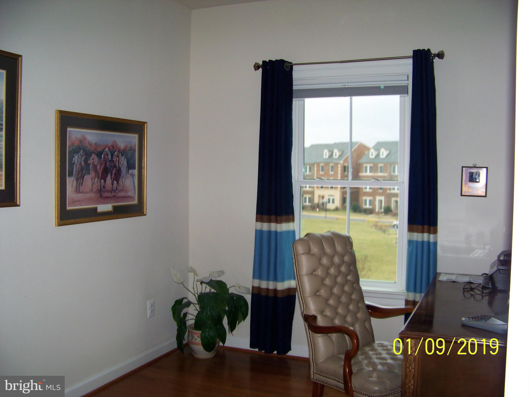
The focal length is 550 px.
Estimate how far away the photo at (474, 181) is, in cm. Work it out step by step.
Edge pixels: (475, 165), (474, 196)
Real size ≈ 20.8 cm
Apparent size = √((475 - 474)² + (196 - 165)²) = 31 px
Distance from the camera = focal length · real size / apparent size = 550 · 20.8 / 31 = 369.0 cm
